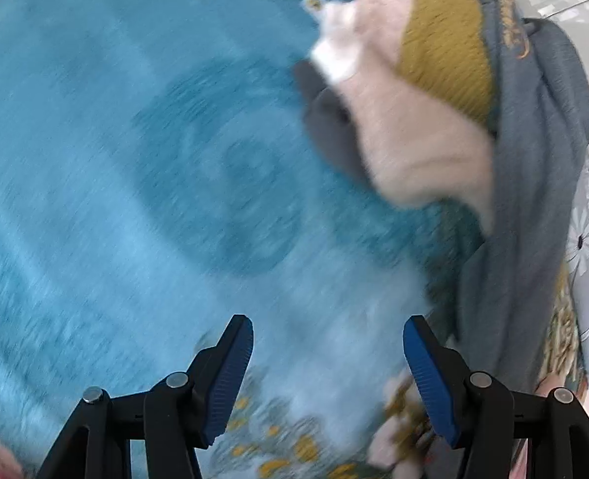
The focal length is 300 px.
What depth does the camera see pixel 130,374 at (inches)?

~6.0 inches

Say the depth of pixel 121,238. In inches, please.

~6.4 inches

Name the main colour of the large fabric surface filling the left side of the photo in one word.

Blue

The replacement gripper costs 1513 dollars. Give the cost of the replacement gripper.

1513 dollars

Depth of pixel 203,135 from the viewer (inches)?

~7.6 inches

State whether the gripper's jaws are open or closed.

Open

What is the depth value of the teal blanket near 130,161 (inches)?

~6.7 inches

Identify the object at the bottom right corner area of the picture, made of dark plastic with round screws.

It is one of the gripper's black fingers.

